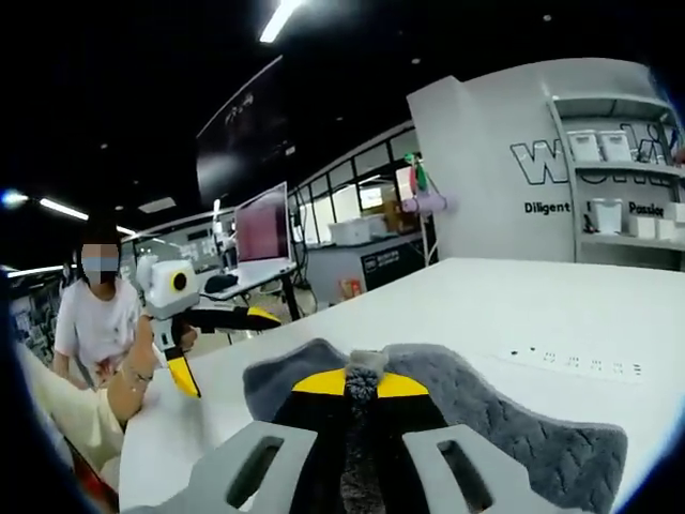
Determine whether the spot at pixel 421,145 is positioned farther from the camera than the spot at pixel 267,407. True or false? True
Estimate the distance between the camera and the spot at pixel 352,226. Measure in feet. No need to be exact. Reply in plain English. It's roughly 7 ft from the lens.
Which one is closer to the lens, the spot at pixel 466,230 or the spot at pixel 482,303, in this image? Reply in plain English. Closer: the spot at pixel 482,303
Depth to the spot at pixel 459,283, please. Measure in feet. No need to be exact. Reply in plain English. The depth is 2 ft.
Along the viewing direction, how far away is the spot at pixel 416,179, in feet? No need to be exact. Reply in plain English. About 7 ft.
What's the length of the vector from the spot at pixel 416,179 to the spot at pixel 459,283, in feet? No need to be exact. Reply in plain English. Straight line: 6 ft.
